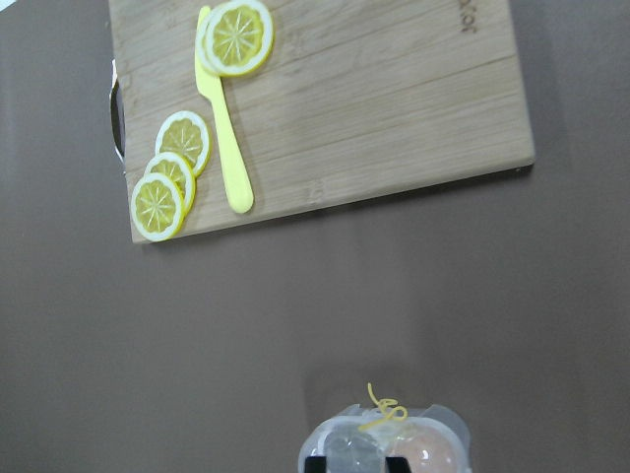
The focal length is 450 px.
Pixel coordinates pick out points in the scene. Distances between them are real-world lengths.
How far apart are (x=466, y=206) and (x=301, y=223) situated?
123 mm

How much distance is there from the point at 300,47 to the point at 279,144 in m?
0.073

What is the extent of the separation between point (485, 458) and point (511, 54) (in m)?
0.255

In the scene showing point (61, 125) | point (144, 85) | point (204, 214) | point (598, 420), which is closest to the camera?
point (598, 420)

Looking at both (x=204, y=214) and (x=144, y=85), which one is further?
(x=144, y=85)

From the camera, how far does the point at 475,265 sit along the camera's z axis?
0.298 m

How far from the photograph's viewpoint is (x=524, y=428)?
28.5 centimetres

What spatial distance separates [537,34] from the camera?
282mm

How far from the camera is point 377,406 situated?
0.327m

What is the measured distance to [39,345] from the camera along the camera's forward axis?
49.5 centimetres

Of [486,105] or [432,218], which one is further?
[432,218]

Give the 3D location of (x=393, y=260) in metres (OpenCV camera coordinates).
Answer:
(0.055, 0.018, 0.323)

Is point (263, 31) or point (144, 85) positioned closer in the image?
point (263, 31)

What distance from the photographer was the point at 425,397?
1.023ft

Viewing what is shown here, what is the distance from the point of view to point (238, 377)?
38.0 cm

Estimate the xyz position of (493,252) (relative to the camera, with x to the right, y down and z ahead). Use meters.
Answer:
(0.114, 0.011, 0.294)

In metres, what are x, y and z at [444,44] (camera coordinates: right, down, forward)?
(0.082, -0.122, 0.293)

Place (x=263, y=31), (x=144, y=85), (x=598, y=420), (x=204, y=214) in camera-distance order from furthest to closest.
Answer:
(x=144, y=85) → (x=204, y=214) → (x=263, y=31) → (x=598, y=420)

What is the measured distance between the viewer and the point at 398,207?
1.056 feet

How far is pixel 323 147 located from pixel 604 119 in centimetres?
17.6

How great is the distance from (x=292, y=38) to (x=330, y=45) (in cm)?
3.3

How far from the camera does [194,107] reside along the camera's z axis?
1.253 ft

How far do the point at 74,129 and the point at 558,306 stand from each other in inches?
18.60
